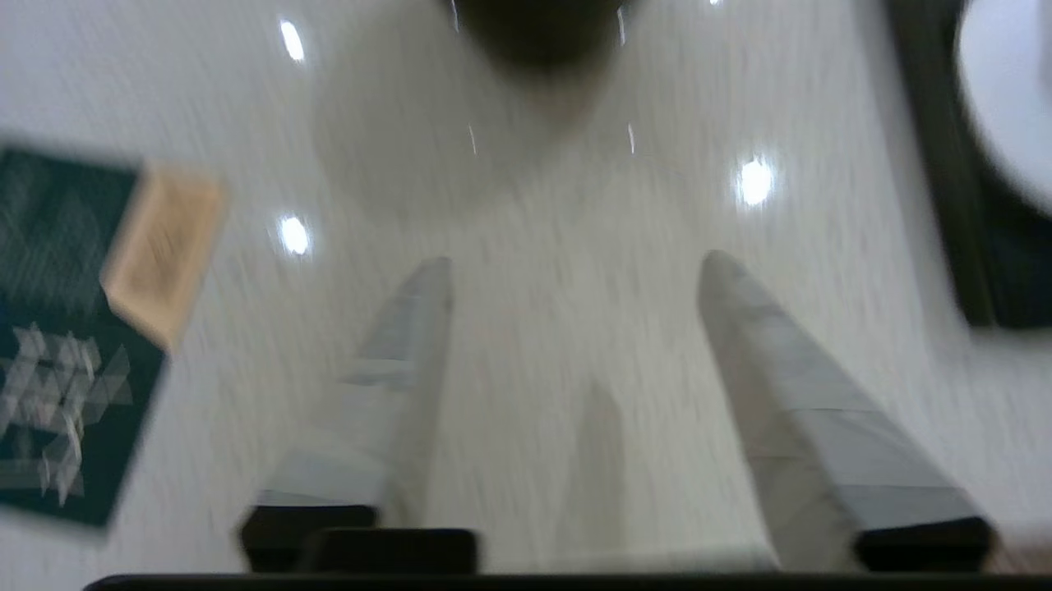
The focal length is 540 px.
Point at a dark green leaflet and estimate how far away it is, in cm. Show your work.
Location: (66, 328)
Edge pixels: (82, 162), (82, 522)
Apparent size = 522 - 162 = 360 px
Physical size ≈ 13.5 cm
Depth = focal length · physical size / apparent size = 540 · 13.5 / 360 = 20.2 cm
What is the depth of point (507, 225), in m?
0.193
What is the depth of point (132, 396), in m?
0.187
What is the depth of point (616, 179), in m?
0.194
